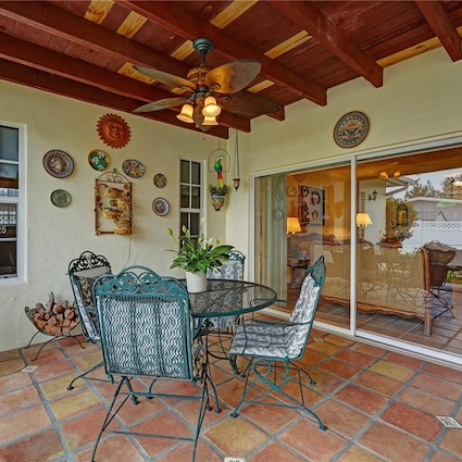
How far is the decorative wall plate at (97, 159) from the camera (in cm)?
357.6
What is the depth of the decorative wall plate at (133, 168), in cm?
387.9
